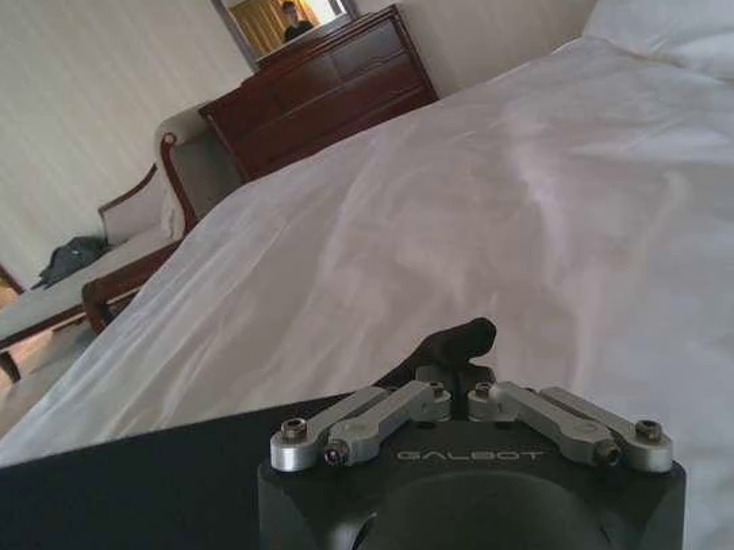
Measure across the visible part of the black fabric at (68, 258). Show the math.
Physical size ≈ 45.7 cm
Endpoints: (39, 276), (103, 238)
Apparent size = sqrt((103 - 39)^2 + (276 - 238)^2) = 74 px
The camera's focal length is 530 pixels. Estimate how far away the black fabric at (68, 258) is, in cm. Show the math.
Distance from the camera = focal length * physical size / apparent size = 530 * 45.7 / 74 = 327.3 cm
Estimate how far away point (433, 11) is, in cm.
298.6
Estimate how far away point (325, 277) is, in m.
0.611
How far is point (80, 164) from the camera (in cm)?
335.1
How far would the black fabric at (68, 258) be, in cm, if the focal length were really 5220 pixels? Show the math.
Distance from the camera = focal length * physical size / apparent size = 5220 * 45.7 / 74 = 3223.7 cm
